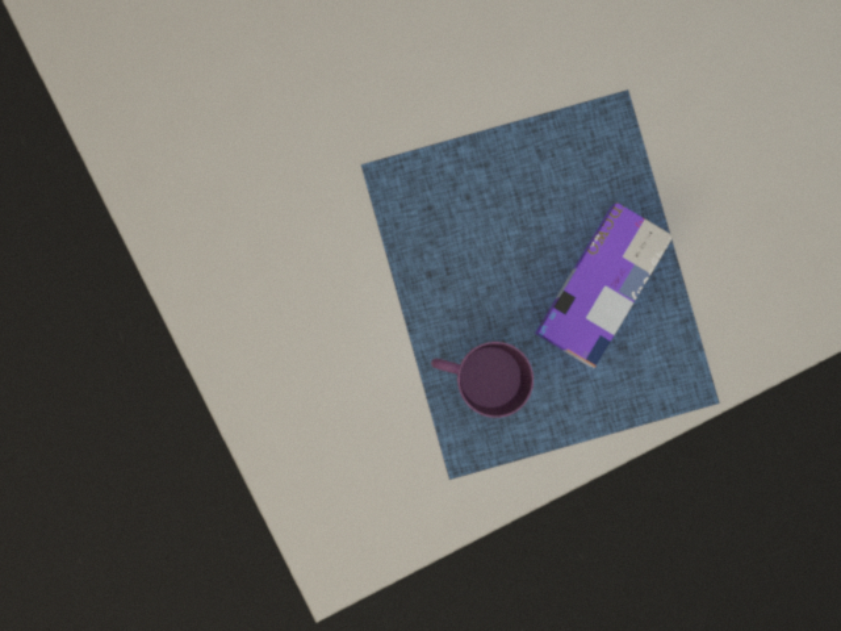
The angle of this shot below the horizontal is 88 degrees.
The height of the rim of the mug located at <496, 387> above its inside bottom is 69 mm.
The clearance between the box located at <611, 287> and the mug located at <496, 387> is 29 mm.
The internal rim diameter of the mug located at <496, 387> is 69 mm.
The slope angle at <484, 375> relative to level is 0 degrees.
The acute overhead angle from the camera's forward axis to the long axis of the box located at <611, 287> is 32 degrees.
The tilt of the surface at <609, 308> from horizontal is 0 degrees.
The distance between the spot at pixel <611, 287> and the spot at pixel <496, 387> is 154 mm.
